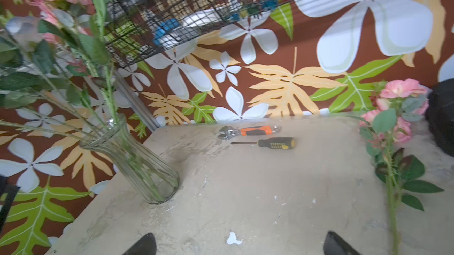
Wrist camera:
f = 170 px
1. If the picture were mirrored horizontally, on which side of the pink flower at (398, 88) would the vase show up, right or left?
Right.
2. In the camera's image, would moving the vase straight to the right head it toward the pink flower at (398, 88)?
Yes.
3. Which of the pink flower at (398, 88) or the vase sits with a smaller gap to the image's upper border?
The pink flower.
